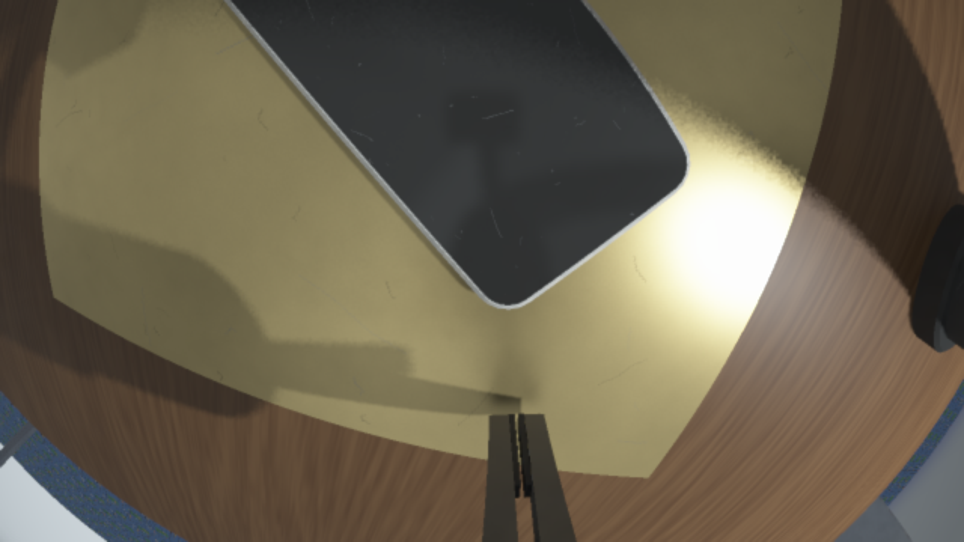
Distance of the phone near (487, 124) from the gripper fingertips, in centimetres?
9.7 centimetres.
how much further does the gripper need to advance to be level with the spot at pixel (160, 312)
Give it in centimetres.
0.7 centimetres.
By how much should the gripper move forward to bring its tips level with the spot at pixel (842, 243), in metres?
0.010 metres.
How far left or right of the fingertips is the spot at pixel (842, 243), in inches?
Right 5.5 inches.
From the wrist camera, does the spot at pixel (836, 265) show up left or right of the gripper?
Right.
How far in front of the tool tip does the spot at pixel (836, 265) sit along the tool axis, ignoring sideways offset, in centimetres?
1.0 centimetres.
